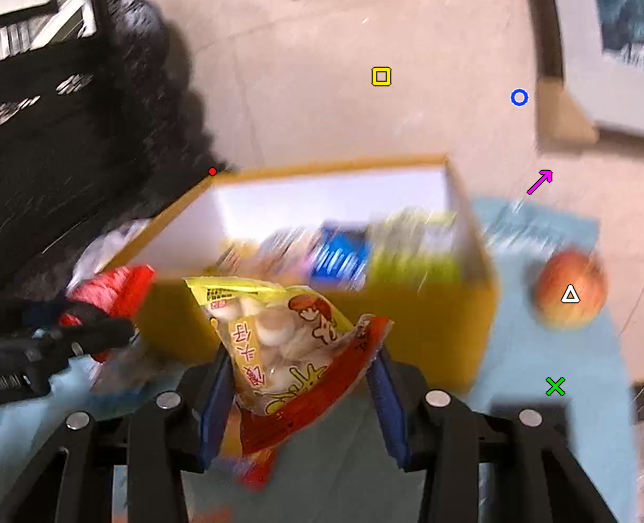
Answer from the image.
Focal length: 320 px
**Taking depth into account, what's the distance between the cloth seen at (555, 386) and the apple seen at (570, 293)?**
Approximately 3.2 inches

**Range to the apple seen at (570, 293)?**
Approximately 8.7 inches

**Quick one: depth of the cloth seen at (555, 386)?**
Approximately 8.2 inches

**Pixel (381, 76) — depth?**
Approximately 16.2 inches

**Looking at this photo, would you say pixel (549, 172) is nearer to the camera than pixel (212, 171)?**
Yes

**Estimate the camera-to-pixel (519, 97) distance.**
Approximately 14.0 inches

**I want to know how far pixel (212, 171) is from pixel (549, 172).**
Approximately 21.9 inches

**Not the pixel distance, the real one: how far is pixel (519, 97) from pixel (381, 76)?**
Approximately 8.1 inches

